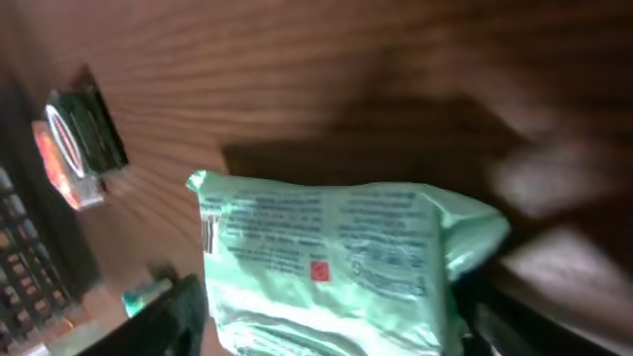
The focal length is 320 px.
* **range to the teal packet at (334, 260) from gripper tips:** 0.014 meters
